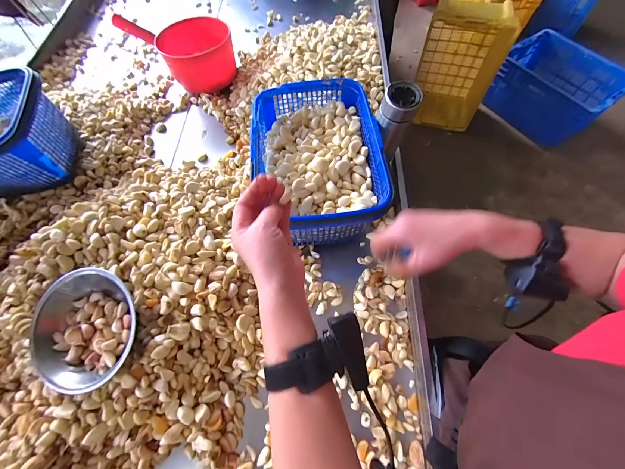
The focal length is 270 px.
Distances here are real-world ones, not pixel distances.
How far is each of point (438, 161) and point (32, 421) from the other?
1776mm

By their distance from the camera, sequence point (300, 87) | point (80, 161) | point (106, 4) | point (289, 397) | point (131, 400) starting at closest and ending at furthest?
1. point (289, 397)
2. point (131, 400)
3. point (300, 87)
4. point (80, 161)
5. point (106, 4)

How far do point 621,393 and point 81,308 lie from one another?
0.682 metres

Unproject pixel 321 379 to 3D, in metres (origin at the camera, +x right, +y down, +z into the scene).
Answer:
(0.008, 0.124, 0.228)

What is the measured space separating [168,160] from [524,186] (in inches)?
64.44

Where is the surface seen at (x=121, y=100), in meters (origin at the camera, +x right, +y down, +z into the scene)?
(-0.567, -0.398, 0.791)

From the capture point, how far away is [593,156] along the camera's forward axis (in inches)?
51.51

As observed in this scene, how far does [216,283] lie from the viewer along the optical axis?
48.6cm

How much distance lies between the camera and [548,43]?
124.0cm

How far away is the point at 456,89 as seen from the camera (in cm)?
150.8

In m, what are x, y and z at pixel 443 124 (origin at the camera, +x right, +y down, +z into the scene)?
(0.732, -0.615, 1.485)

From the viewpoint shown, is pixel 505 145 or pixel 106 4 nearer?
pixel 106 4

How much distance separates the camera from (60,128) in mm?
638

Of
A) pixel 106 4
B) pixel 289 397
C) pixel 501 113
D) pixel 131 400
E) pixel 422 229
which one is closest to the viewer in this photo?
pixel 289 397

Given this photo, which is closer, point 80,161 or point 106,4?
point 80,161

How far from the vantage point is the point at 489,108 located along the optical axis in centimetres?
145.3

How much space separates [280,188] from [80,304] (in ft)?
1.466

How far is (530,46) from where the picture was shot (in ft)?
4.186

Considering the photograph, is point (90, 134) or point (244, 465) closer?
point (244, 465)

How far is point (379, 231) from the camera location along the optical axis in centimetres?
58.9

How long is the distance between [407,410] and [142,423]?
44.4 centimetres

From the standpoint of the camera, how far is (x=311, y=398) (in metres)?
0.219

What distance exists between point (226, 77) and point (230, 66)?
0.032 meters
